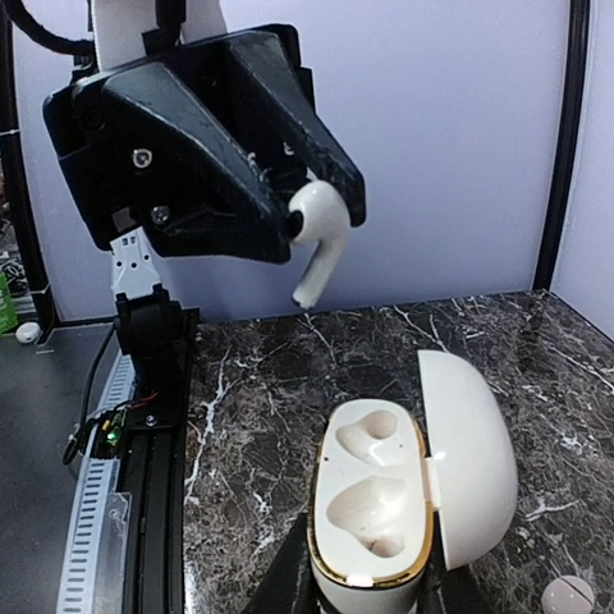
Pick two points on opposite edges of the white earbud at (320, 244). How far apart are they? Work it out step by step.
Actual span ≈ 2.8 cm
Endpoints: (318, 180), (323, 290)
Span in pixels = √((323 - 318)² + (290 - 180)²) = 110 px
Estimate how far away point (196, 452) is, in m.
0.464
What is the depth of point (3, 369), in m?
0.546
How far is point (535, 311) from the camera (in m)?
0.804
